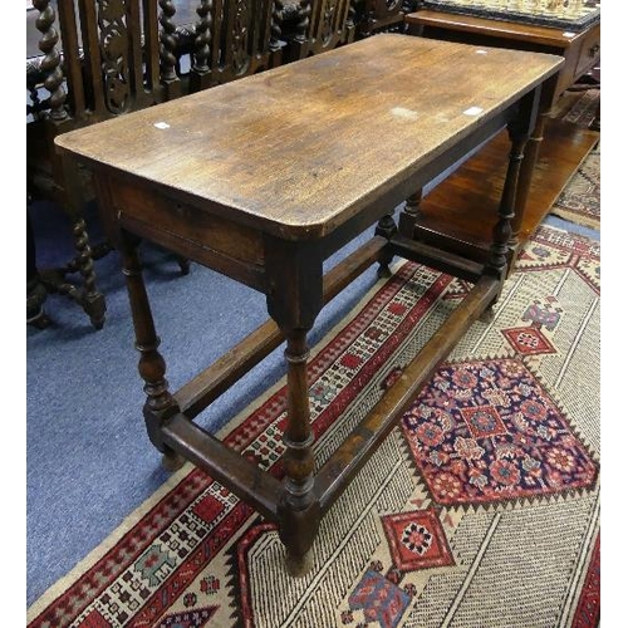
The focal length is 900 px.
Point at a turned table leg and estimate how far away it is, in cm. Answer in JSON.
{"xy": [298, 431], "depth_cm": 179.2}
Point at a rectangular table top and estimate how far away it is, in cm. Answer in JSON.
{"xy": [315, 128], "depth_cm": 179.2}
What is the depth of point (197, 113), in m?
1.840
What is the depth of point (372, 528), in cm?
203.4
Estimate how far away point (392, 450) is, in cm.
222.7
